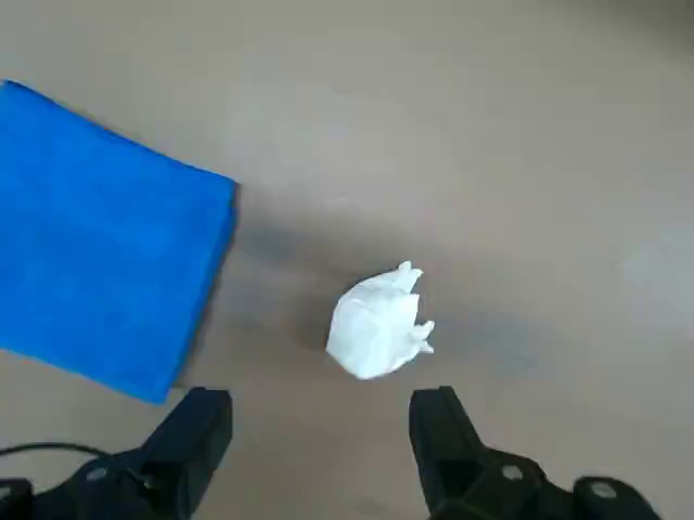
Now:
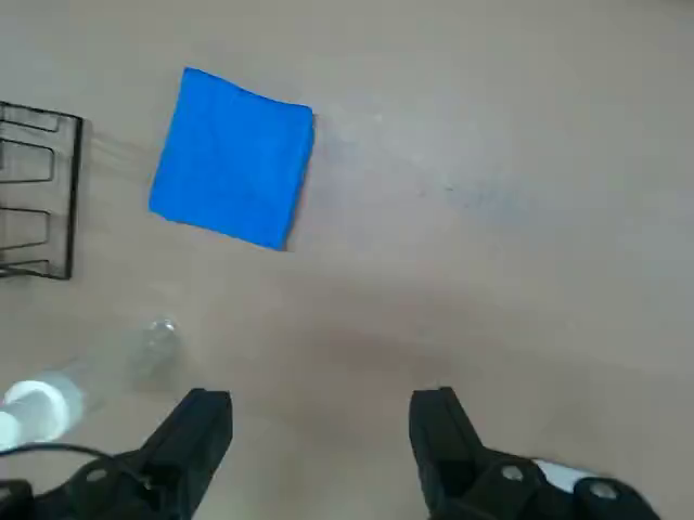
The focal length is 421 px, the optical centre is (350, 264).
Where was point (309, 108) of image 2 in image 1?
[230, 180]
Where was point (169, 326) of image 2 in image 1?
out of view
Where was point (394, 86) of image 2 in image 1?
[371, 156]
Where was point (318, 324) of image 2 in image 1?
[224, 496]
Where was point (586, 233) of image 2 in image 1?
[615, 392]
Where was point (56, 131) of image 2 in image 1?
out of view
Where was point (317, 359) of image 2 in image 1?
out of view
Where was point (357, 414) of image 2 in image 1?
out of view
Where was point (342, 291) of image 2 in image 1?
[264, 453]
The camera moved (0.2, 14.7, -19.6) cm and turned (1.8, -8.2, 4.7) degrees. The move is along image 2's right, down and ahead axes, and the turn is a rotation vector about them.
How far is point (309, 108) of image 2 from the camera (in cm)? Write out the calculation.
Same point in image 1: (230, 180)
Lens distortion: small
Without the rotation = (230, 180) rotated by (-1.8, 8.2, -4.7) degrees = (288, 203)
Disparity in y = 203 - 108 = 95 px
Pixels from centre = 203 - 264 = -61 px
Depth = (focal length * move down - pixels from centre * move ahead) / disparity = (421 * 14.7 - (-61) * (-19.6)) / 95 = (6188.7 - 1195.6) / 95 = 4993.1 / 95 = 52.6 cm
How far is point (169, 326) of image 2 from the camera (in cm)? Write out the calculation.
Same point in image 1: out of view, so can't triangulate
Depth: about 59.5 cm
